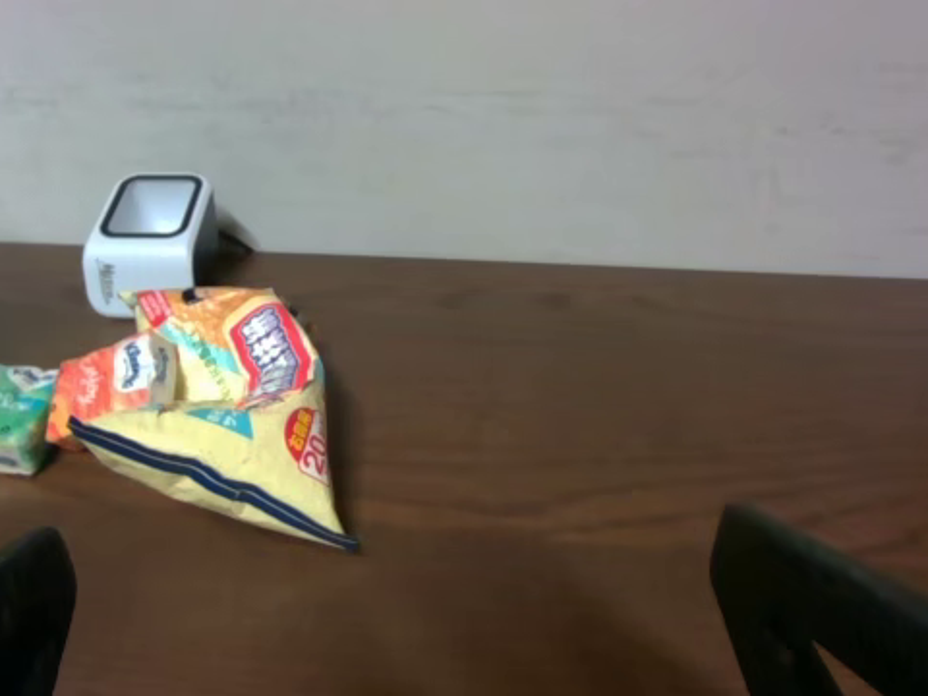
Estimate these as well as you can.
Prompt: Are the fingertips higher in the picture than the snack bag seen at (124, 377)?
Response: no

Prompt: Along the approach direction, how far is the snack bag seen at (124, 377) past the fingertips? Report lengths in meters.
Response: 0.236 m

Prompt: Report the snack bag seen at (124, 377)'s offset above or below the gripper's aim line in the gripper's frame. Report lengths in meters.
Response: down 0.090 m

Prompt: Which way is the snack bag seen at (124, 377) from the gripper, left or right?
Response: left

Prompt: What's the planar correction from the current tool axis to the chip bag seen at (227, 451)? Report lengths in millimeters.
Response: left 69 mm and down 87 mm

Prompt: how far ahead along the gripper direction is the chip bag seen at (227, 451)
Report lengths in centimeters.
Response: 16.1 cm

